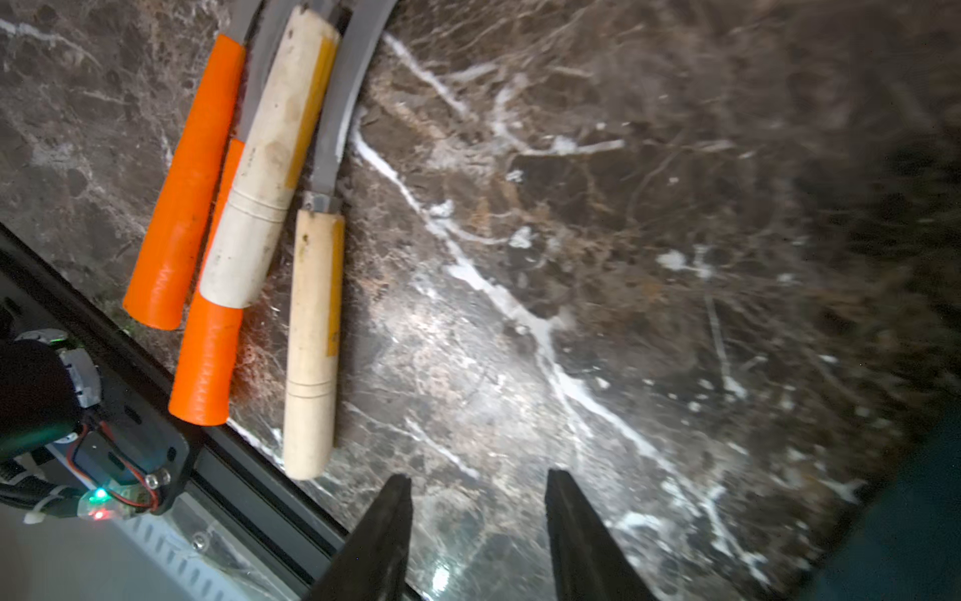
<question>If you're looking at the orange sickle handle at (158, 289) in the image and want to look at the smooth pale wooden handle at (312, 343) next, which way do you shift your gaze, left or right?</question>
<answer>right</answer>
<question>Suppose the orange sickle handle at (158, 289) is rotated so it points at the smooth pale wooden handle at (312, 343). Does it then point left or right in the camera's view?</question>
<answer>right</answer>
<question>Would moving the gripper right in the camera's view bring it closer to the grey metal blade at (345, 92)?</question>
<answer>no</answer>
